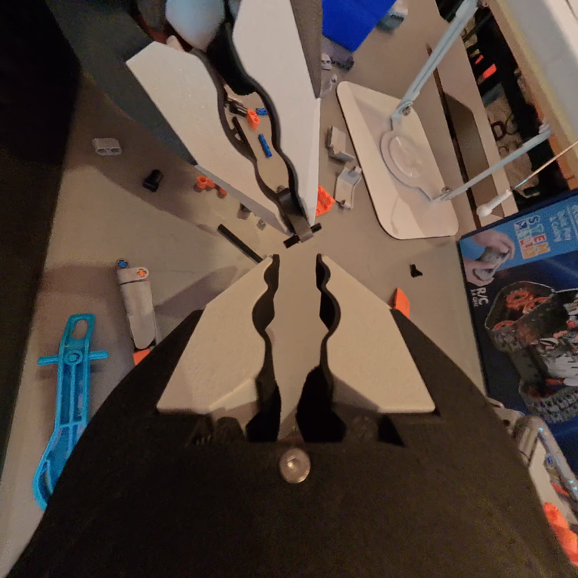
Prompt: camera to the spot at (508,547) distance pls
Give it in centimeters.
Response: 4.0

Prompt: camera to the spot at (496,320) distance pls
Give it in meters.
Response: 0.311

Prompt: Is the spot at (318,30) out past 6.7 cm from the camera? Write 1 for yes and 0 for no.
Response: 1

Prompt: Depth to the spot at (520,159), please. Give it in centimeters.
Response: 205.6

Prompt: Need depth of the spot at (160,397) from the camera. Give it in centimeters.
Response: 6.7

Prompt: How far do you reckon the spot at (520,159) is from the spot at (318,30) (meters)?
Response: 2.879

